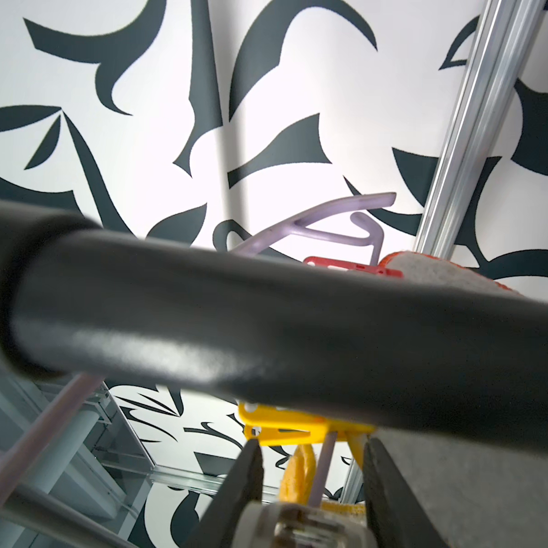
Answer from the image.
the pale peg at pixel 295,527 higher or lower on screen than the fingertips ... lower
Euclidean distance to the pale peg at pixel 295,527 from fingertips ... 2.9 cm
